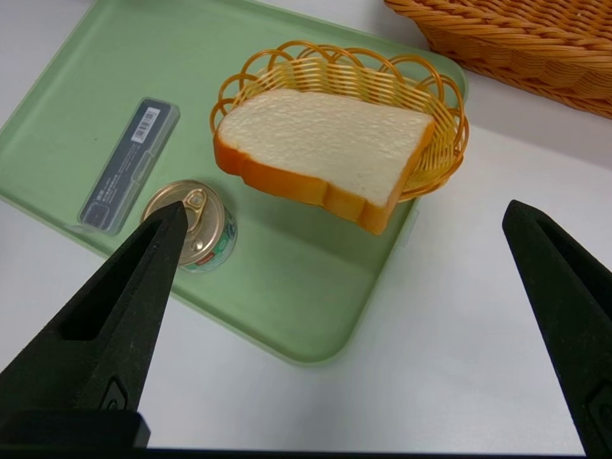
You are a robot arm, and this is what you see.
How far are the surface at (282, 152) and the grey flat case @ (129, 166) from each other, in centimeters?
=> 16.4 centimeters.
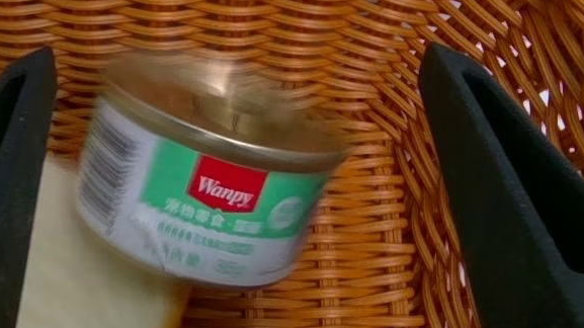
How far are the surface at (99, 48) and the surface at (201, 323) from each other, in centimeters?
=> 9.2 centimeters.
